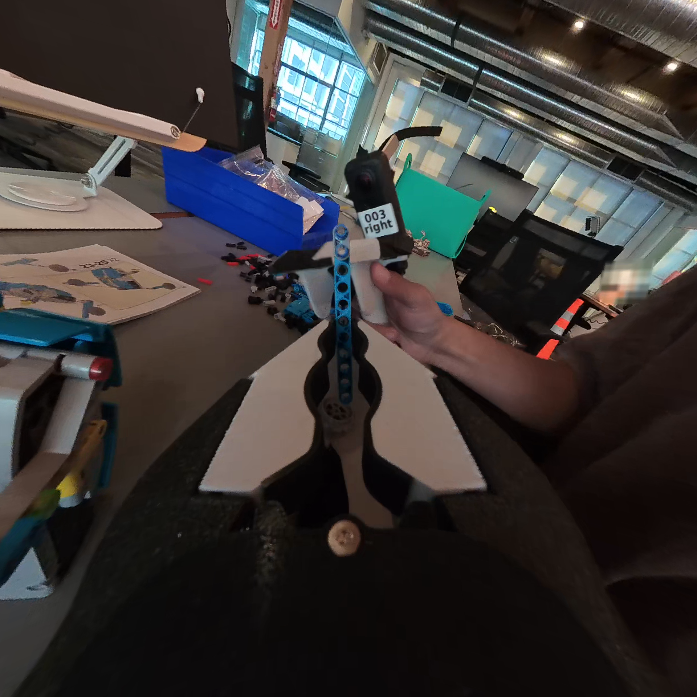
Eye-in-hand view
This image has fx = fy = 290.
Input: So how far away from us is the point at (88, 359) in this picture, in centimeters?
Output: The point at (88, 359) sits about 9.3 cm away.
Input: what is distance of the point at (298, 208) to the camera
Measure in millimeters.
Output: 484 mm.
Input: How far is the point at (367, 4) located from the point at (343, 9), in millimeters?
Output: 457 mm
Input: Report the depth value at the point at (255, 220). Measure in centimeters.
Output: 52.1 cm or so.
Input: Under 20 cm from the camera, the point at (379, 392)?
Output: Yes.
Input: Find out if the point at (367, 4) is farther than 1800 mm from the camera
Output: Yes.
